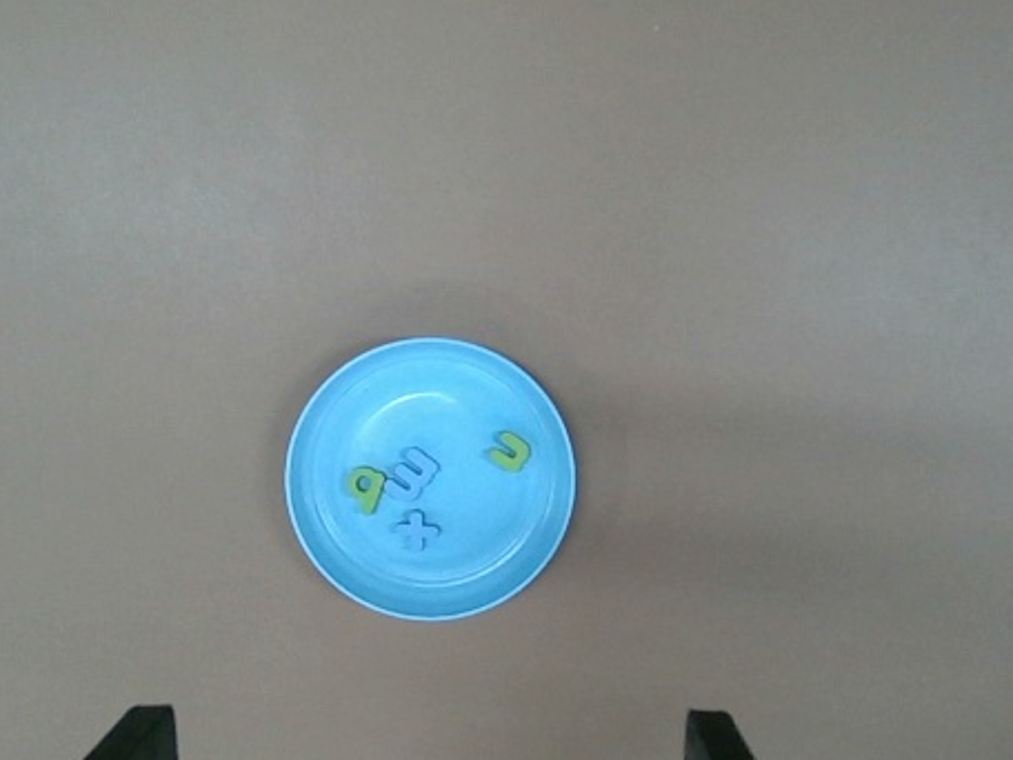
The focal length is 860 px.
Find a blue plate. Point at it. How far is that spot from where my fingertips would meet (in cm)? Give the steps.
Where the fingertips would meet: at (430, 759), depth ≈ 16.4 cm
Blue plate: at (429, 467), depth ≈ 61.4 cm
Ahead = object depth - fingertip depth = 61.4 - 16.4 = 45.0 cm
Right of the fingertips ≈ -2.9 cm
Down from the fingertips ≈ -3.8 cm
Distance = √(ahead² + right² + down²) = √(45.0² + (-2.9)² + (-3.8)²) = 45.3 cm
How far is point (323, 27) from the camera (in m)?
0.570
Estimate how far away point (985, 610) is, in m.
0.663
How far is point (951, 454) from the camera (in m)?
0.641
